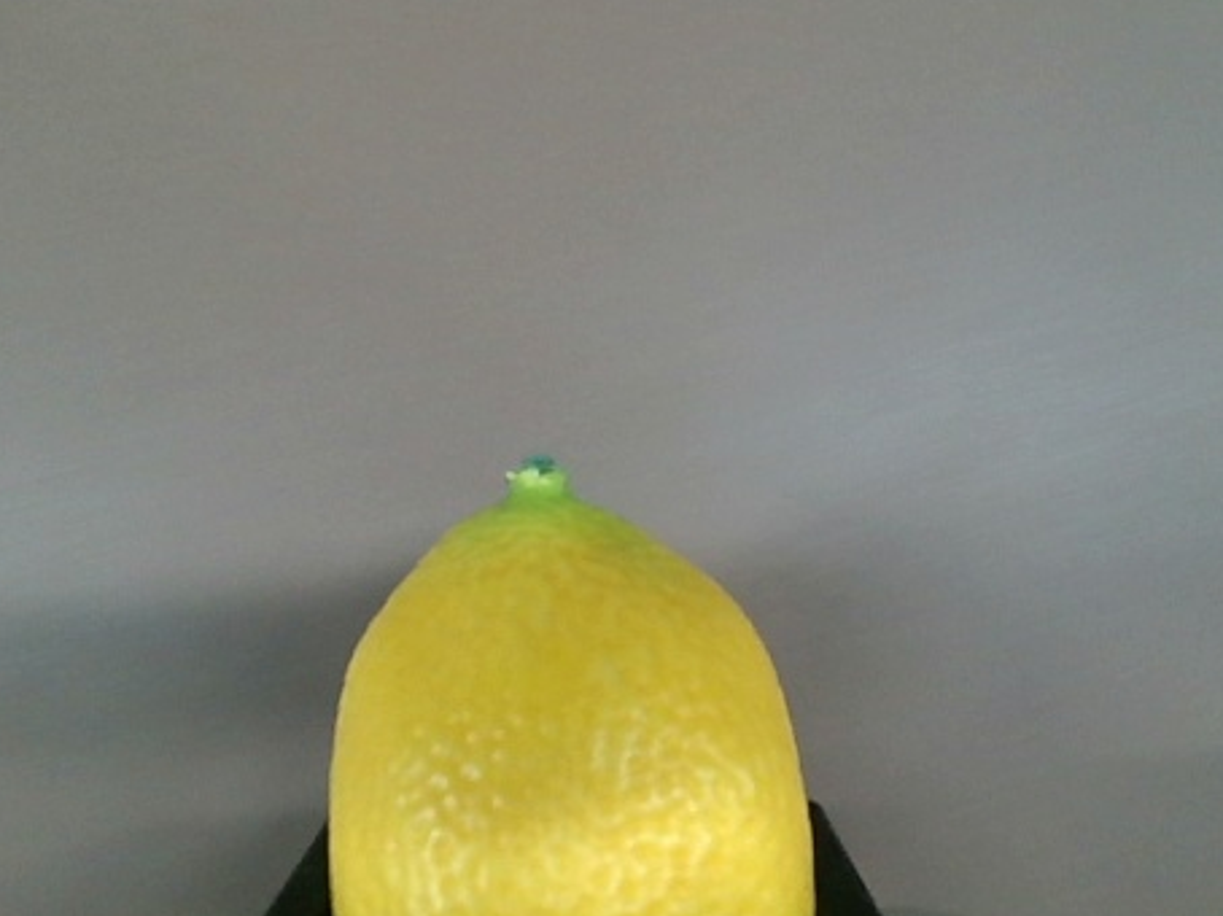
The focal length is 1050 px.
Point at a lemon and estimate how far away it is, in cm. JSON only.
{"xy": [572, 860], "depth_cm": 10.1}
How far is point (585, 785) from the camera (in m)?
0.104
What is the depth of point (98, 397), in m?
0.219
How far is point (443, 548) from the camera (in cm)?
13.2
